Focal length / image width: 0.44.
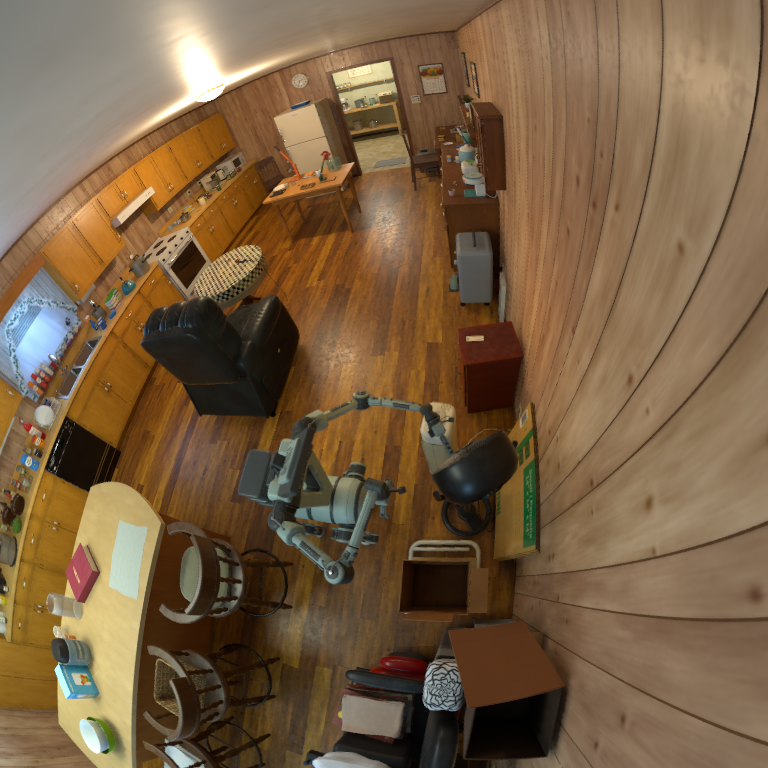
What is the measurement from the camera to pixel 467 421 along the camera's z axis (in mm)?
2345

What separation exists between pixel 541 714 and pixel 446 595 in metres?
1.176

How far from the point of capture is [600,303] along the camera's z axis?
0.661 m

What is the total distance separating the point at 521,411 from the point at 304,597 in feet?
6.098

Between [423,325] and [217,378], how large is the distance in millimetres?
1786

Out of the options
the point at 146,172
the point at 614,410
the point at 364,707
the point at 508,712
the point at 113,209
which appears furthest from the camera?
the point at 146,172

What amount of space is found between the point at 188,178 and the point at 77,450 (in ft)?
13.710

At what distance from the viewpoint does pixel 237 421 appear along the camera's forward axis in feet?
9.229

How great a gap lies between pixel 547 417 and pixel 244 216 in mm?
5803

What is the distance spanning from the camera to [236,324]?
9.066 ft

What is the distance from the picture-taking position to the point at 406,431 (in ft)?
7.912

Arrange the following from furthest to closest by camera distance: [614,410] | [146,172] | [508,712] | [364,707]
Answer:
[146,172], [364,707], [508,712], [614,410]

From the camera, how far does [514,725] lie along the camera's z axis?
0.621 meters

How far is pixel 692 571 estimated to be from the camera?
0.839 feet

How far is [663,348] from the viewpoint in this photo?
0.399 m

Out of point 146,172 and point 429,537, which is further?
point 146,172

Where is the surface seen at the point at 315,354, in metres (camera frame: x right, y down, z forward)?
(-0.631, -0.272, 3.034)

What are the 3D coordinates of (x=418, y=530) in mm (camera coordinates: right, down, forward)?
(221, 938, 2001)

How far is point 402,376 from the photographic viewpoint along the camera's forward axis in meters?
2.685

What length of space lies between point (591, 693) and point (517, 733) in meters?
0.447

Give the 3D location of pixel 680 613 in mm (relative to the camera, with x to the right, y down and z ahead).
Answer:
(404, 313, 248)

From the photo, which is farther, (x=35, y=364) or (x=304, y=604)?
(x=35, y=364)

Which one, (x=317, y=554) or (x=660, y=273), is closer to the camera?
(x=660, y=273)
